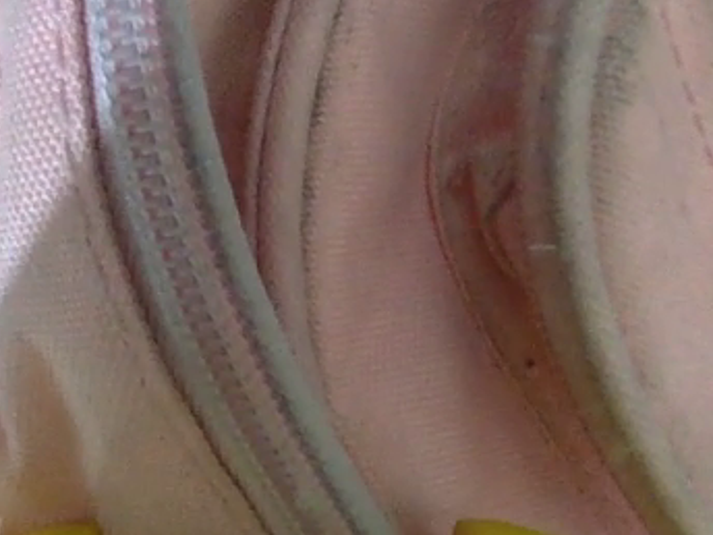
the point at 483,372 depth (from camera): 11.3 cm
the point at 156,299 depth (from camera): 7.5 cm
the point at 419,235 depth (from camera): 11.0 cm
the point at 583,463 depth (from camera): 11.6 cm
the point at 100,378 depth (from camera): 7.7 cm
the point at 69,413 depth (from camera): 7.8 cm
